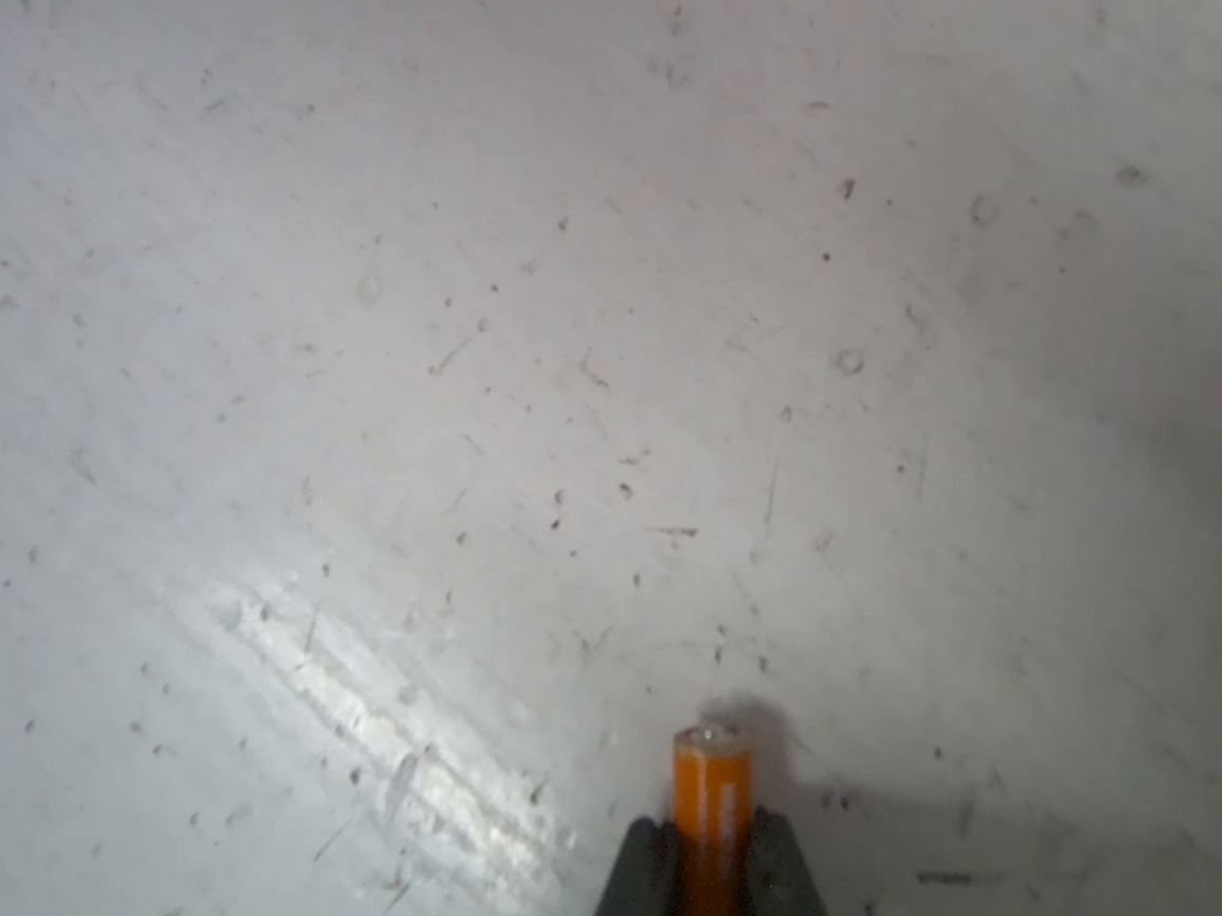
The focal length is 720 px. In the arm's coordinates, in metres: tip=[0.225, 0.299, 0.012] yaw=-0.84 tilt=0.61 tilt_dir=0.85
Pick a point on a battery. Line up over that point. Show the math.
Battery: at (711, 777)
Where the gripper would land: (701, 852)
Error right in the picture ≈ 0.002 m
Error up in the picture ≈ 0.011 m
Picture right, in the arm's axes = (cos(yaw), sin(yaw)) = (cos(-0.84), sin(-0.84)) = (0.667, -0.745)
Picture up, in the arm's axes = (-sin(yaw), cos(yaw)) = (0.745, 0.667)
Move = error right * picture right + error up * picture up = 0.002 * (0.667, -0.745) + 0.011 * (0.745, 0.667) = (0.010, 0.006) m
New position = tip + move = (0.225, 0.299) + (0.010, 0.006) = (0.235, 0.305) m
Distance to move = sqrt(0.010^2 + 0.006^2) = 0.012 m
Lined up already (within 0.02 m)? 0.012 < 0.02, so yes
